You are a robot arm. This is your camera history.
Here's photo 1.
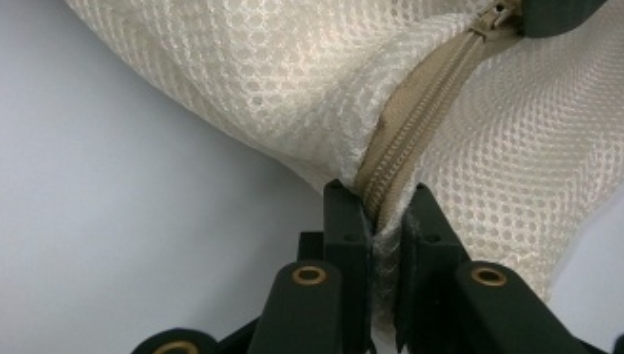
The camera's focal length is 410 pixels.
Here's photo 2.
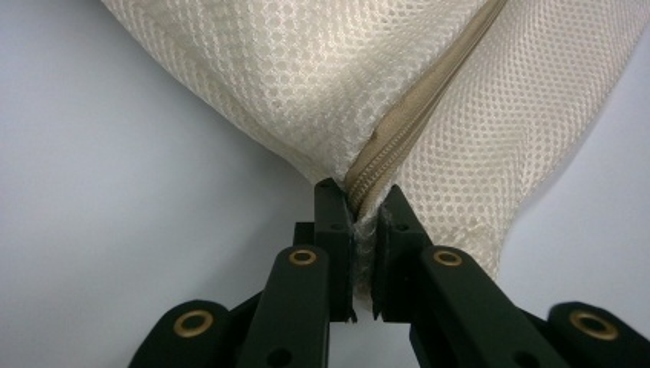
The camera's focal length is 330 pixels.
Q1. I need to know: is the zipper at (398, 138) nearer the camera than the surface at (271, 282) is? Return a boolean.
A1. False

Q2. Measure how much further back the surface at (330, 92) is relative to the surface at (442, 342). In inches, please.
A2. 1.6

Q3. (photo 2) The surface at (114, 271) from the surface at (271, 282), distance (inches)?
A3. 3.4

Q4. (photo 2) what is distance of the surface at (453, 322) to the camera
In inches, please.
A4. 2.1

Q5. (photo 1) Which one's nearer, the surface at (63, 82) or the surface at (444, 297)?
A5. surface at (444, 297)

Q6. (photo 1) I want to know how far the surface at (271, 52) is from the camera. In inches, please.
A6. 4.1

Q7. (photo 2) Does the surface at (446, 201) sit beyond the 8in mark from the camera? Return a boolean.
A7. False

